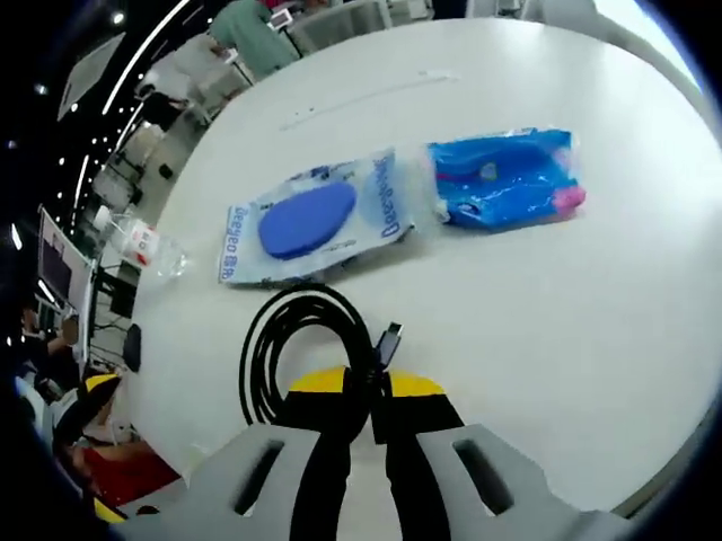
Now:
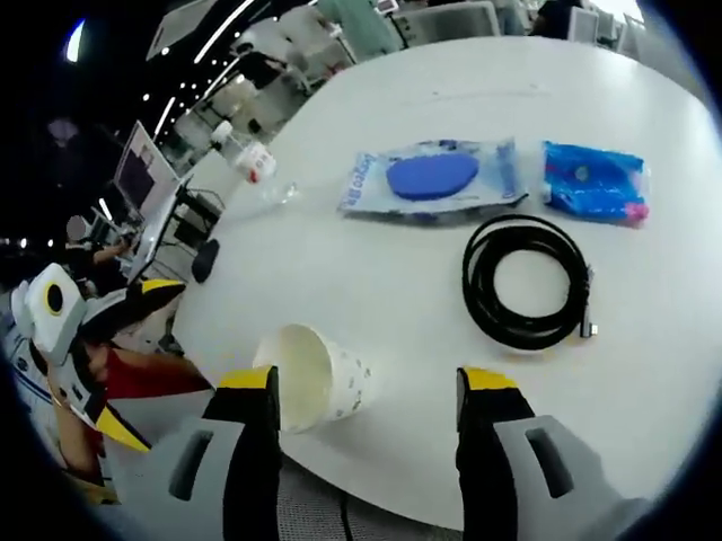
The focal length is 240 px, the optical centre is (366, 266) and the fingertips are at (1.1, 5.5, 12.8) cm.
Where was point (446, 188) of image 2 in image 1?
[319, 236]
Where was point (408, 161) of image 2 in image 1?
[280, 206]
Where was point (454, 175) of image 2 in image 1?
[327, 214]
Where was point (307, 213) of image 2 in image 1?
[197, 289]
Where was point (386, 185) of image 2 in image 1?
[259, 244]
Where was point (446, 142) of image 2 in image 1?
[318, 171]
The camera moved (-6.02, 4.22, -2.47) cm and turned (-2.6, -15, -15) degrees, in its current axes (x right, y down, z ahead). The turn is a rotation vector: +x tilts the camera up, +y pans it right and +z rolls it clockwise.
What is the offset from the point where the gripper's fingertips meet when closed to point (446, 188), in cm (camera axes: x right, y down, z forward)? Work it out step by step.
In image 1: (319, 236)
Lens distortion: too large to triangulate
Estimated depth ≈ 22.2 cm
Right of the camera ≈ 8.0 cm
Down from the camera ≈ -7.8 cm
Offset = (right, down, depth) - fingertips = (8.0, -7.8, 22.2) - (1.1, 5.5, 12.8) = (6.9, -13.3, 9.4) cm
Would the fingertips close on that exact spot? no
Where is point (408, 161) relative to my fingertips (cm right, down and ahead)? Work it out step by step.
In image 1: (280, 206)
Lens distortion: too large to triangulate
Estimated depth ≈ 26.8 cm
Right of the camera ≈ 5.2 cm
Down from the camera ≈ -12.7 cm
Offset = (right, down, depth) - fingertips = (5.2, -12.7, 26.8) - (1.1, 5.5, 12.8) = (4.1, -18.2, 14.0) cm
Would the fingertips close on that exact spot? no
